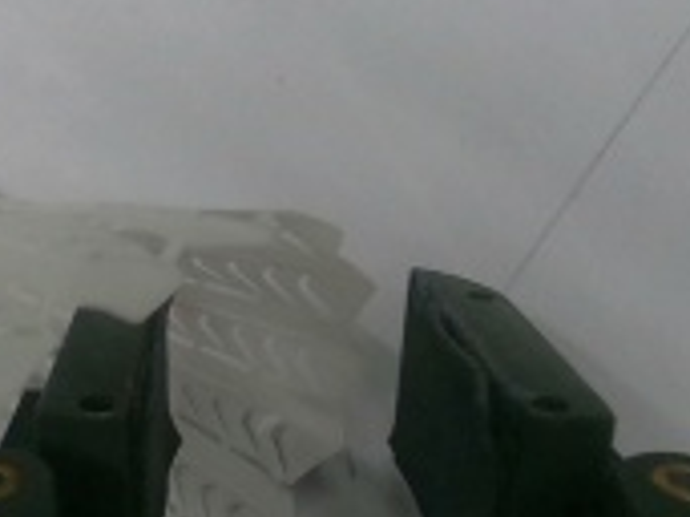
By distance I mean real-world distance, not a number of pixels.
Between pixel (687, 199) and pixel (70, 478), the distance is 9 cm.
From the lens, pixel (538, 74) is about 13 cm away.
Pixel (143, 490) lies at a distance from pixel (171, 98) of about 7 cm.
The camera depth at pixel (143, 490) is 7 cm.
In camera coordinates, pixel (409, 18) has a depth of 13 cm.
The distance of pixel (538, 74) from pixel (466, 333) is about 6 cm.
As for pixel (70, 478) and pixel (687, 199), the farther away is pixel (687, 199).
